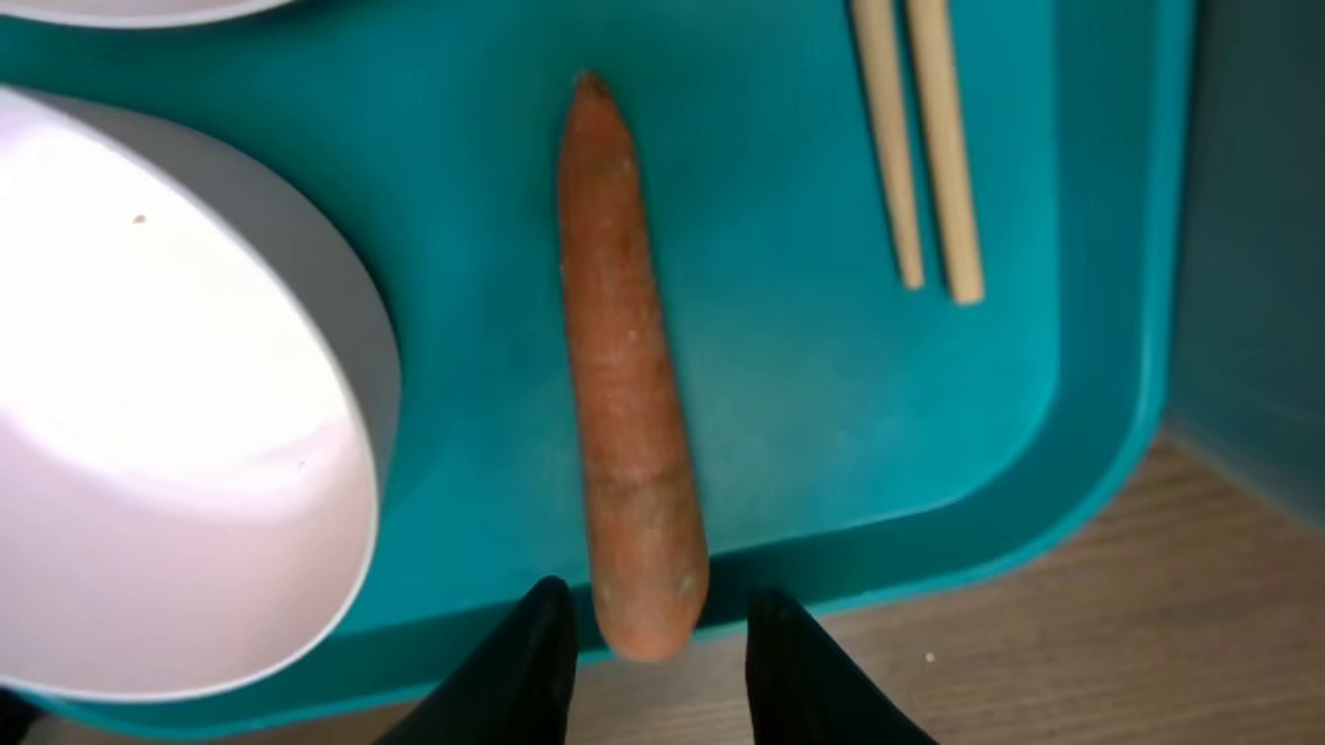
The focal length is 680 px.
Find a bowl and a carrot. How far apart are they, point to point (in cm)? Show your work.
Bowl: at (199, 371), depth ≈ 15.4 cm
Carrot: at (642, 505), depth ≈ 14.0 cm
Gap across the image ≈ 10.6 cm
Depth gap = 15.4 - 14.0 = 1.4 cm
Straight-line distance = √(gap across the image² + depth gap²) = √(10.6² + 1.4²) = 10.7 cm
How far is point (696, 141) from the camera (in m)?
0.134
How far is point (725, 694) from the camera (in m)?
0.207
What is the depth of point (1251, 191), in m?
0.113
